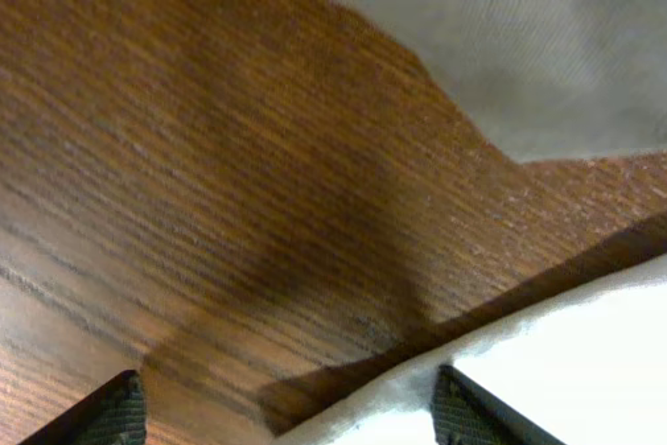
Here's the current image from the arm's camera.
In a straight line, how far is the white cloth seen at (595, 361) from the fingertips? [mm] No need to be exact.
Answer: 70mm
